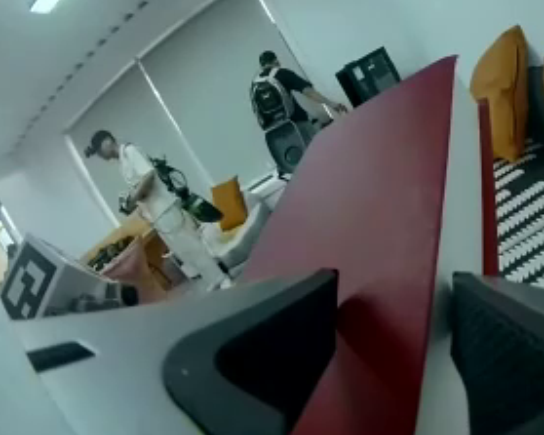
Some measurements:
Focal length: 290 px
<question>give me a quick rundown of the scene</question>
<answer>Tilted view of a room with a long dark red surface running up from the gripper's dark fingers. Two people stand in the background, one in light clothes and one in a dark top with a backpack. There are orange cushions, a black-and-white patterned textile on the right, and a box with a black-and-white marker on the left.</answer>
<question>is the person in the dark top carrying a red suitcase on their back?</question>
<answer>No, it's a backpack.</answer>
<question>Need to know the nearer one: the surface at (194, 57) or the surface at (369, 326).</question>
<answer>the surface at (369, 326)</answer>
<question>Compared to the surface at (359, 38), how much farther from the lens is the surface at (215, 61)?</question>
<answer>65 centimetres</answer>
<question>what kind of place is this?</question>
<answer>Indoor room with pale walls</answer>
